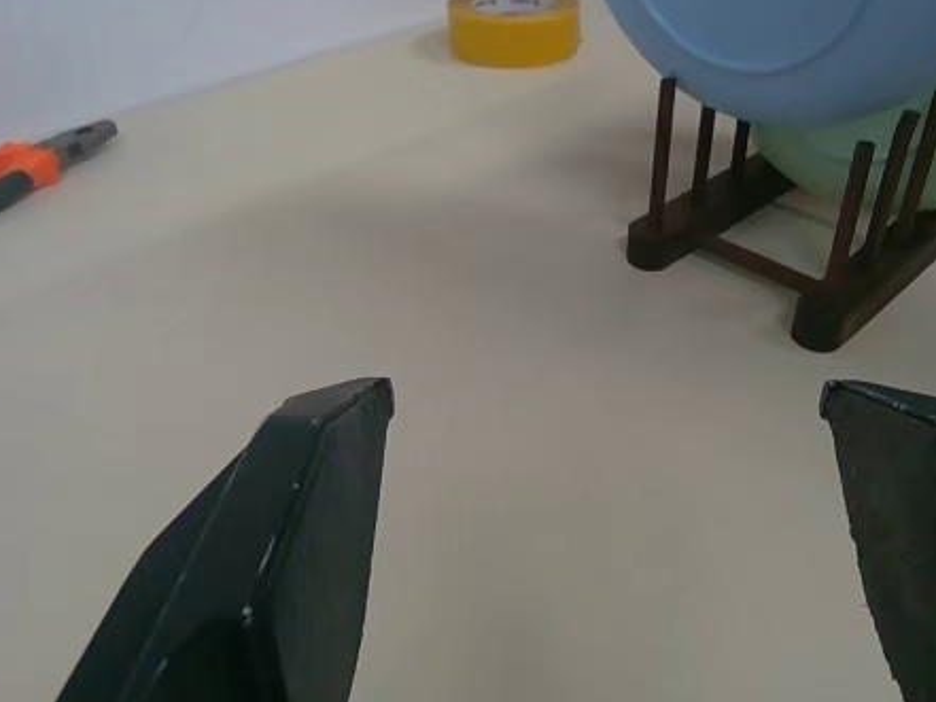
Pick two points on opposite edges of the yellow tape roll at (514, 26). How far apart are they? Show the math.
Real size ≈ 10.0 cm
Edge pixels: (451, 26), (578, 26)
Size in the image = 578 - 451 = 127 px
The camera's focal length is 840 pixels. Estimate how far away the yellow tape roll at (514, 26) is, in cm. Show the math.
Depth = focal length × real size / size in the image = 840 × 10.0 / 127 = 66.1 cm
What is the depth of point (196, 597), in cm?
6.1
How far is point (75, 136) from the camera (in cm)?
50.0
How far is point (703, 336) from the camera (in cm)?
37.2
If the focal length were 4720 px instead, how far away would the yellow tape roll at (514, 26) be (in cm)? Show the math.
Depth = focal length × real size / size in the image = 4720 × 10.0 / 127 = 371.7 cm
